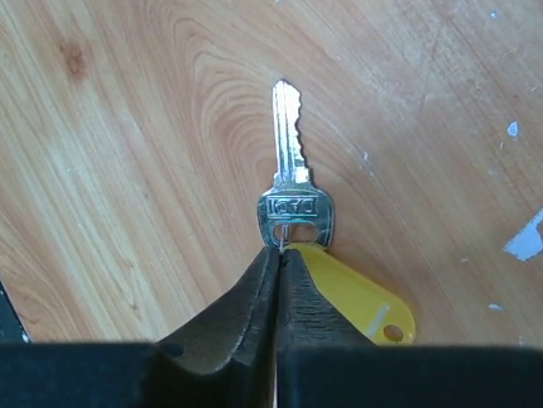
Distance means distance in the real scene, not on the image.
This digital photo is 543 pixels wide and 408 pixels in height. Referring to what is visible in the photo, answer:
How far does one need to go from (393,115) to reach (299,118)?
0.096 ft

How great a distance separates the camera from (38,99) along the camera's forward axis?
21.2cm

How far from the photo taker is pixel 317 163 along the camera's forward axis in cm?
14.9

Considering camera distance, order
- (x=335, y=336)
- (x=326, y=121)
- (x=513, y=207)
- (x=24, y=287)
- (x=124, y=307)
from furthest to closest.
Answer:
(x=24, y=287)
(x=124, y=307)
(x=326, y=121)
(x=513, y=207)
(x=335, y=336)

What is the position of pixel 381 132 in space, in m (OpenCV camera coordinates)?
(0.031, -0.020, 0.137)

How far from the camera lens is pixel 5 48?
0.711ft

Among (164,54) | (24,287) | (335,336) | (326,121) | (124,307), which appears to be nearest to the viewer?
(335,336)

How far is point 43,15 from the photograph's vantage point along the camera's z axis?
0.200 m

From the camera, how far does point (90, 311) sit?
221mm

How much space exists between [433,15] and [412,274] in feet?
0.233

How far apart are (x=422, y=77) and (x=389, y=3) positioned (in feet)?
0.072

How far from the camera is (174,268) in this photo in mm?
189

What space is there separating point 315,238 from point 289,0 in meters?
0.072

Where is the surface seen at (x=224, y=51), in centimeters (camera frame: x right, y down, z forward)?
(-1.5, -4.9, 15.9)

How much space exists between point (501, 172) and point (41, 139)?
184 millimetres

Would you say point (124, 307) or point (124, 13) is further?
point (124, 307)

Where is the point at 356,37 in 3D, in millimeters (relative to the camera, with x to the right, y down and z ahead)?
(24, -47, 135)

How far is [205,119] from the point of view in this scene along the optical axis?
0.551 ft

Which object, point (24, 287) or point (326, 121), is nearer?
point (326, 121)

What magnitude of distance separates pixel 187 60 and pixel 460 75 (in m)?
0.090

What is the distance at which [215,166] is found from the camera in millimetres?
170

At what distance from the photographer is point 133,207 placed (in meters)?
0.194

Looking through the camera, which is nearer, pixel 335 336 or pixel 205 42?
pixel 335 336
